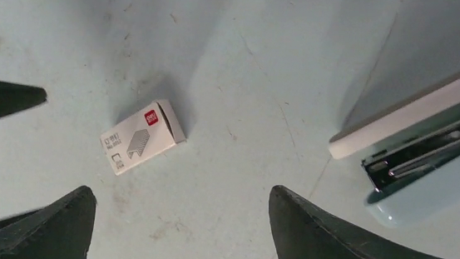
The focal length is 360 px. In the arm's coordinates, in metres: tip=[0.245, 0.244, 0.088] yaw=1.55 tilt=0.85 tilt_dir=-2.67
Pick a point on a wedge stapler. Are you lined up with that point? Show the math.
Wedge stapler: pixel (425, 145)
Going straight down, the gripper lands at: (245, 159)
Offset right in the image ≈ 0.090 m
Offset up in the image ≈ 0.017 m
Image right, in the arm's axes = (cos(yaw), sin(yaw)) = (cos(1.55), sin(1.55)) = (0.021, 1.000)
Image up, in the arm's axes = (-sin(yaw), cos(yaw)) = (-1.000, 0.021)
Move = offset right * image right + offset up * image up = 0.090 * (0.021, 1.000) + 0.017 * (-1.000, 0.021) = (-0.015, 0.090) m
Goal = tip + move = (0.245, 0.244) + (-0.015, 0.090) = (0.230, 0.334) m
Distance to move = sqrt((-0.015)^2 + 0.090^2) = 0.091 m
Lined up (within 0.02 m)? 0.091 >= 0.02, so no
